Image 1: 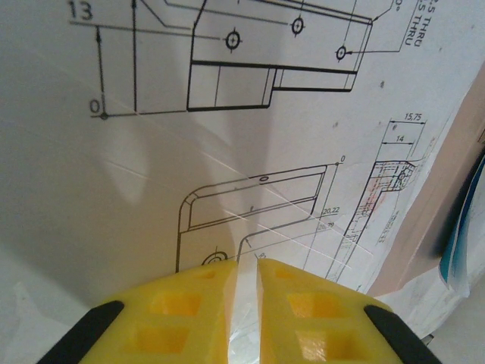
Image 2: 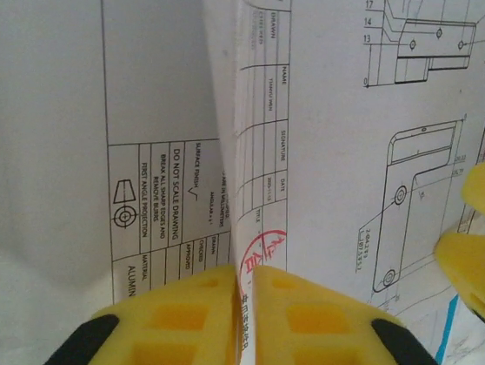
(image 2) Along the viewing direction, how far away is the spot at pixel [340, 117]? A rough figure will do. Approximately 11 cm.
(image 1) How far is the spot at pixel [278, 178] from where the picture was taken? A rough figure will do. Approximately 8 cm.
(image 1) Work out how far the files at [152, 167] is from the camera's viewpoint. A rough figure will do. Approximately 6 cm.
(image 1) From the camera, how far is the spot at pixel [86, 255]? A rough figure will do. Approximately 6 cm.
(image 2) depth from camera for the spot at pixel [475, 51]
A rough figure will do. Approximately 14 cm.
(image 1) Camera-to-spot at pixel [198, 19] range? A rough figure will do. Approximately 5 cm.
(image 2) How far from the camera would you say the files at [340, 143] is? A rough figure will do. Approximately 11 cm.
